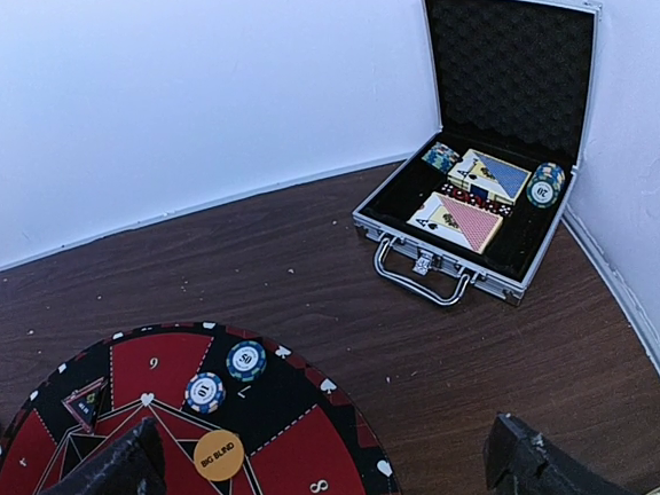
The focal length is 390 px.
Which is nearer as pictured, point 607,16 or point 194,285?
point 607,16

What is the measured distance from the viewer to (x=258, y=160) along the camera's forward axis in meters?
0.549

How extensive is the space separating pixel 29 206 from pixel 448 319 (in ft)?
2.232

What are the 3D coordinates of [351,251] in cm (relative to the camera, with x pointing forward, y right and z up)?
(44.5, 2.4, -0.5)

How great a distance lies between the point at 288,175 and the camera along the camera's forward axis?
572mm

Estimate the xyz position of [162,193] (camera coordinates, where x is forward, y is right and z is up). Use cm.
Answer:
(56.4, -26.1, 8.4)

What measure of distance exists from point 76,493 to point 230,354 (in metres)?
0.318

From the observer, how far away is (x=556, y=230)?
15.77 inches

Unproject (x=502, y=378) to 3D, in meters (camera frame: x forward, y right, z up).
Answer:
(0.304, 0.150, -0.114)

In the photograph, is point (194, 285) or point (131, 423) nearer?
point (131, 423)

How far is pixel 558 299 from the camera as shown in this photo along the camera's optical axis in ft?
1.124

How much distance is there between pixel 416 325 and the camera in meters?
0.360

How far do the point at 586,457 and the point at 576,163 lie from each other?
13.42 inches

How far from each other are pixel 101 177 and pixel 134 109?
134mm

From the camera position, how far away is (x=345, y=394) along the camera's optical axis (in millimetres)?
327

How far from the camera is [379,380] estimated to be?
1.082 ft

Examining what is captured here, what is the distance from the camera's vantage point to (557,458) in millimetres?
65

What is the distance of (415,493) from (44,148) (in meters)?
0.650

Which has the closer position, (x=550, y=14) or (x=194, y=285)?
(x=550, y=14)

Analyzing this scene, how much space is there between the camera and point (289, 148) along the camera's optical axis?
1.773 ft

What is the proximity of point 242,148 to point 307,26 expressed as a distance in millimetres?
195
